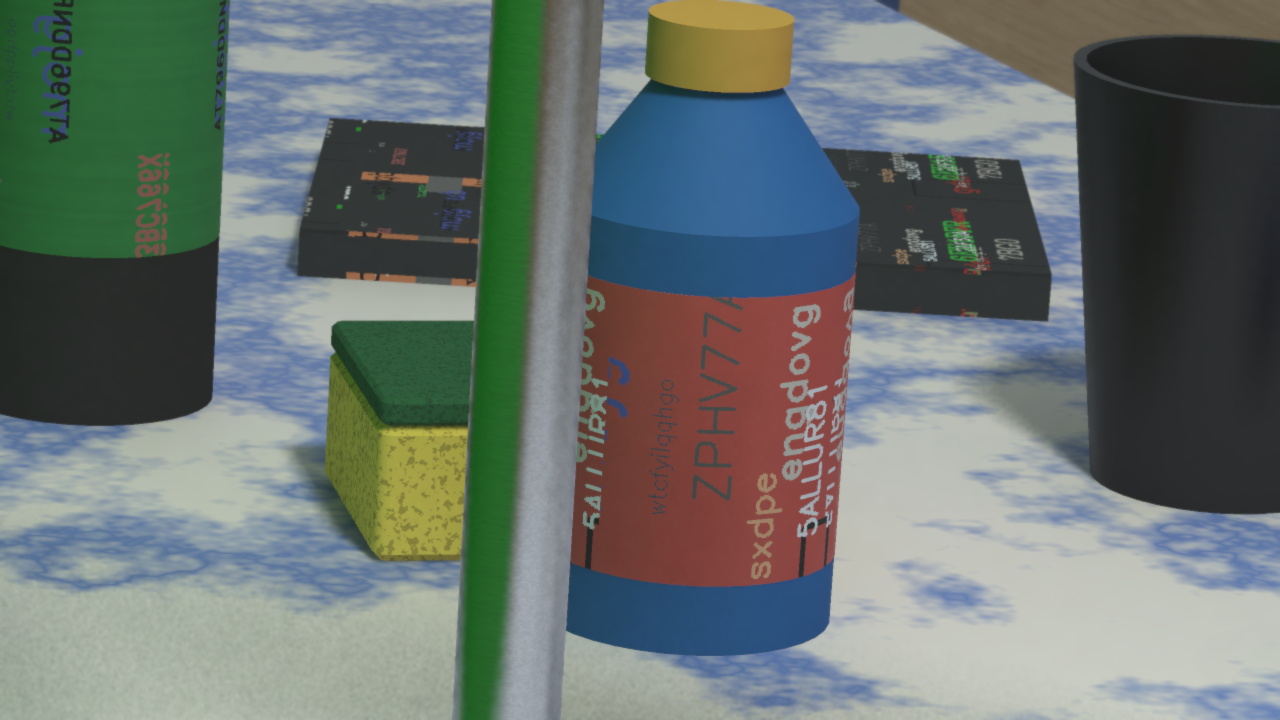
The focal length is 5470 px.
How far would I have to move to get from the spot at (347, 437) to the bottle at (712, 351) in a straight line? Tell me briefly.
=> ~13cm
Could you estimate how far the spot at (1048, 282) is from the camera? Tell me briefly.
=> 141cm.
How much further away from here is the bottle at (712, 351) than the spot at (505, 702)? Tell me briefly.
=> Approximately 22cm.
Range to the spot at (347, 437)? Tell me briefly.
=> Depth: 120cm.
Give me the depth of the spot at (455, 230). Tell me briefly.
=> About 141cm from the camera.
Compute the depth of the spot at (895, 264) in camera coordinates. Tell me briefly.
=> About 141cm.
